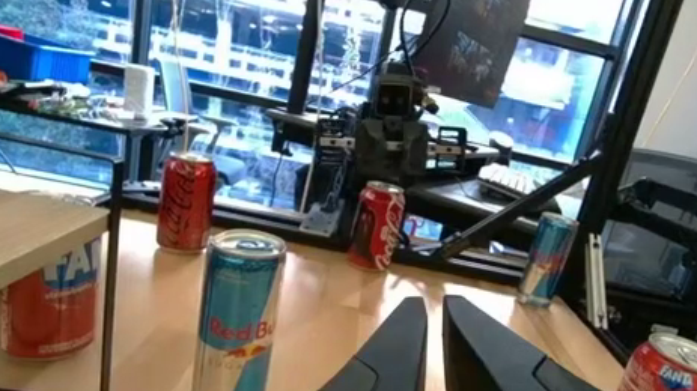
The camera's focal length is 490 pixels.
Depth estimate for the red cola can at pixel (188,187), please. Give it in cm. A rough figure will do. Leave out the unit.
61

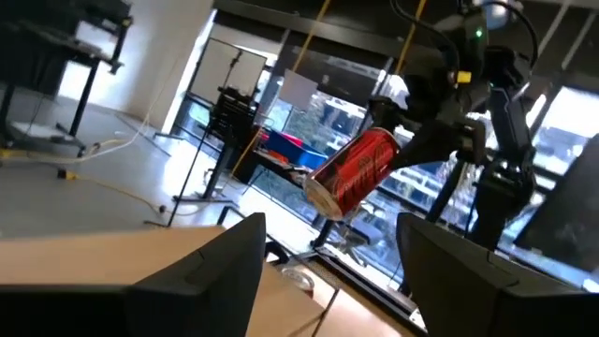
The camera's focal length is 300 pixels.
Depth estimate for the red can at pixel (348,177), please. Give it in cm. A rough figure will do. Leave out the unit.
36

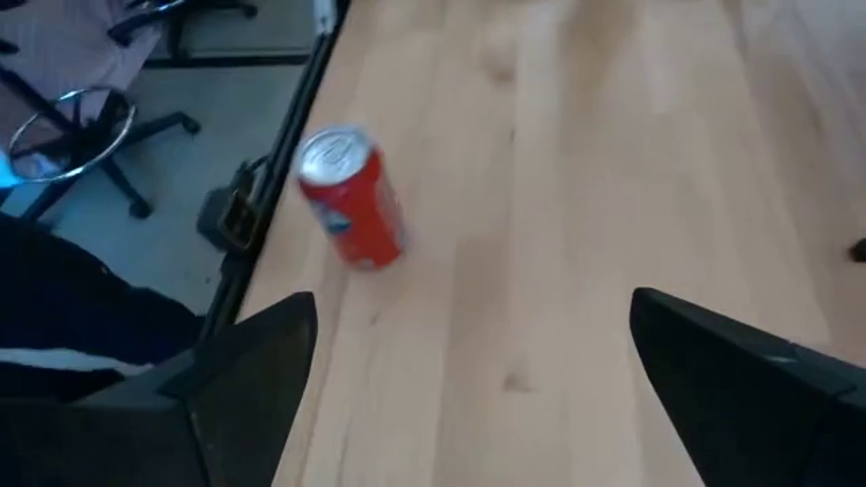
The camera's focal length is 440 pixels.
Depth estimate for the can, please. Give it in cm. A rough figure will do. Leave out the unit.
30

